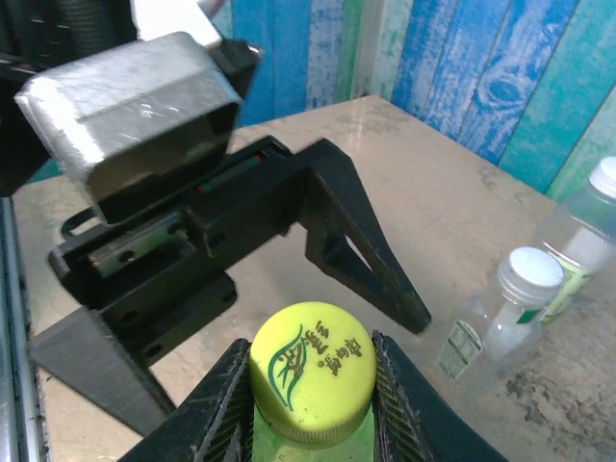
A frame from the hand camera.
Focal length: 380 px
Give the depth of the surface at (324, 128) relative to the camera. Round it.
The camera is 73 cm from the surface at (324, 128).
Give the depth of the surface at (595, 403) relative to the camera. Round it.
The camera is 36 cm from the surface at (595, 403).
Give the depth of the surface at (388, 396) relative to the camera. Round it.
The camera is 8 cm from the surface at (388, 396).
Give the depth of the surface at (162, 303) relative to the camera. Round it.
The camera is 16 cm from the surface at (162, 303).
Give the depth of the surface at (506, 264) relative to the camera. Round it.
The camera is 28 cm from the surface at (506, 264).
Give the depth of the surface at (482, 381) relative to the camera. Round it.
The camera is 34 cm from the surface at (482, 381).
